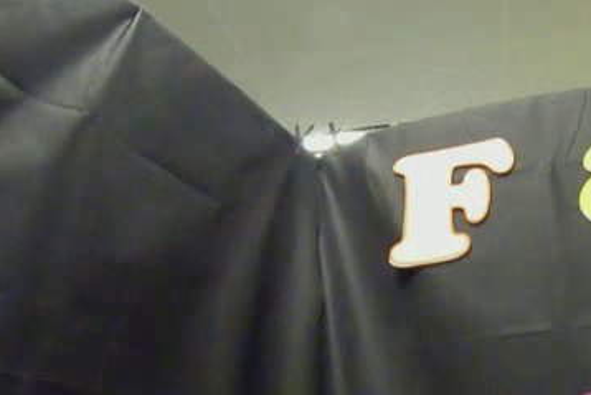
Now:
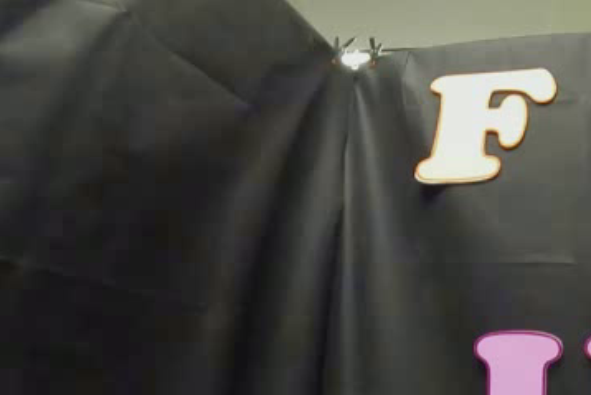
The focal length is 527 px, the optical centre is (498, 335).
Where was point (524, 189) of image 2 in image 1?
[495, 262]
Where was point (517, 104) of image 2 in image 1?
[478, 178]
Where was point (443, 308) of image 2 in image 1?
[433, 388]
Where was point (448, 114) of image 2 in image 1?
[413, 196]
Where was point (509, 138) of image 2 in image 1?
[475, 213]
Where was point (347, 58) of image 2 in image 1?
[309, 145]
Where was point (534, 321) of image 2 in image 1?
[522, 390]
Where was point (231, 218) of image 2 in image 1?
[218, 316]
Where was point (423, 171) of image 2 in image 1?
[396, 255]
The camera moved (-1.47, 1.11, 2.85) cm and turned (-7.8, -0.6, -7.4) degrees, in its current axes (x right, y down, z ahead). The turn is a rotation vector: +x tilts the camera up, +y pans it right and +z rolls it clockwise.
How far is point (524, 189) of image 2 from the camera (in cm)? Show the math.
Match in image 1: (495, 262)
Lens distortion: too large to triangulate
Estimated depth ≈ 96.4 cm
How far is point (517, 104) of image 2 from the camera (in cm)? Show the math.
Match in image 1: (478, 178)
Lens distortion: too large to triangulate
Estimated depth ≈ 99.4 cm
